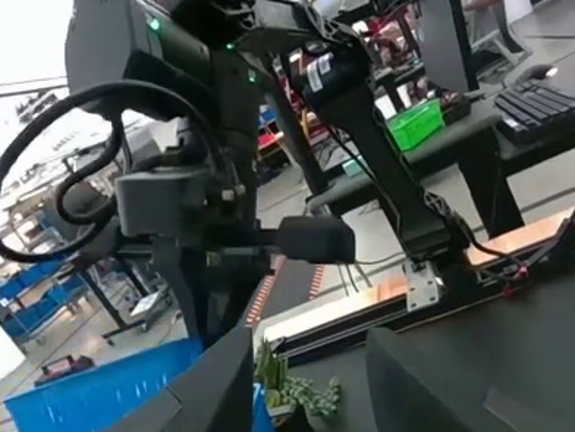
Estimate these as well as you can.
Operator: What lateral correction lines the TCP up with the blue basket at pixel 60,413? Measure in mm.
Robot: 153 to the left
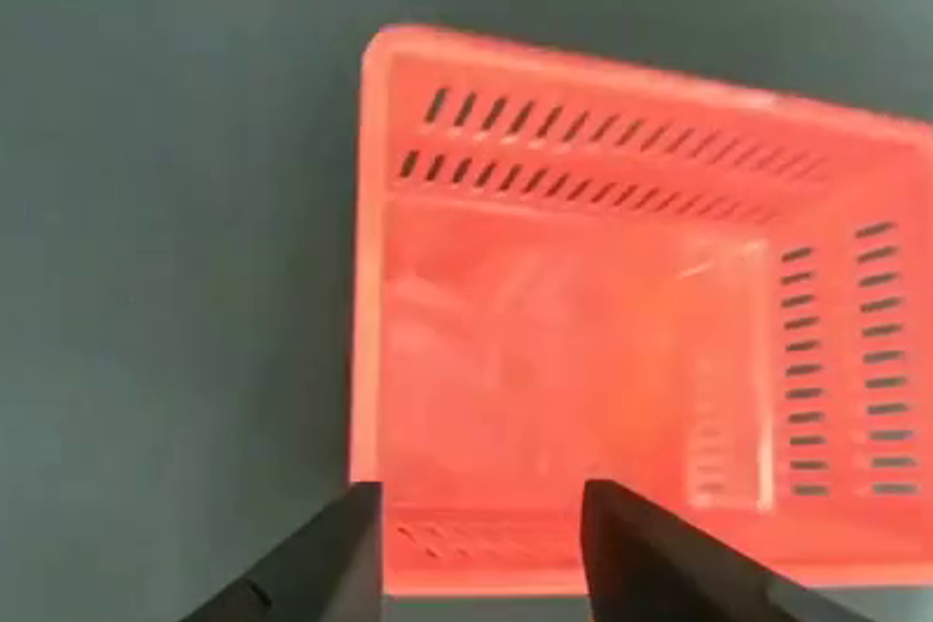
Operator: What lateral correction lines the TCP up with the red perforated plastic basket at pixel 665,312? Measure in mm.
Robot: 57 to the right
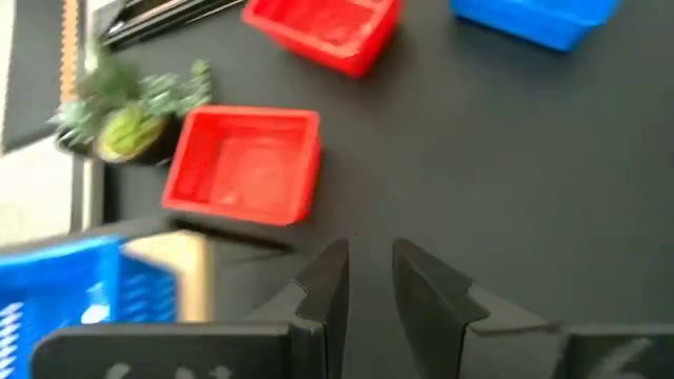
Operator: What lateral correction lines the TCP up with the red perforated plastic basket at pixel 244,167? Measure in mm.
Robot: 125 to the left
